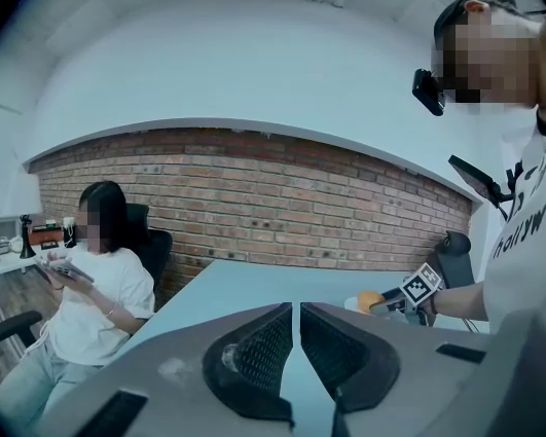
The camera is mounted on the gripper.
camera range to the brick wall near (268, 212) ... 79 cm.
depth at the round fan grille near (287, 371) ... Not found.
